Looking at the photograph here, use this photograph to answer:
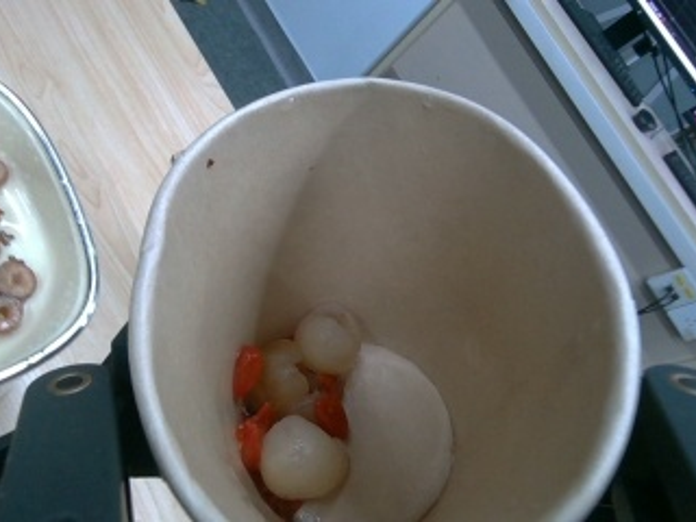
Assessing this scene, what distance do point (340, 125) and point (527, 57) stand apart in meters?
1.354

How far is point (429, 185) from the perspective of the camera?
4.11 inches

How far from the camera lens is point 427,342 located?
0.137 m

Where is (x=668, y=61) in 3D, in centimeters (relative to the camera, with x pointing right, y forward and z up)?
(94.1, 146.7, 58.8)

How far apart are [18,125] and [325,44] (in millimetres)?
1535

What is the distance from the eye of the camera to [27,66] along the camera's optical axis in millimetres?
345

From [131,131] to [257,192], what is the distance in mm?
345

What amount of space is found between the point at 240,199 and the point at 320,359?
53 mm

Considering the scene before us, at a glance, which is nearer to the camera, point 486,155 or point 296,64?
point 486,155

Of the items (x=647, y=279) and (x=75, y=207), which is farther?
(x=647, y=279)

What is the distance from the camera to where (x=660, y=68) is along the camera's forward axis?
1.533 m

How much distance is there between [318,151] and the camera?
9.9 cm

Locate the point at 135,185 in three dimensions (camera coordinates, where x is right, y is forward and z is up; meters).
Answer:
(-0.170, 0.364, 0.060)

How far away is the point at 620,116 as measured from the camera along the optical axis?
1208 millimetres

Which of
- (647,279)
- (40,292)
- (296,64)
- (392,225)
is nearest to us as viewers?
(392,225)

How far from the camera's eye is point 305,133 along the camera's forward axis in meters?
0.094

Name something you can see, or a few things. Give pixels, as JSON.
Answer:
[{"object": "paper cup", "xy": [383, 316]}]

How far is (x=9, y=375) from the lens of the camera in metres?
0.150
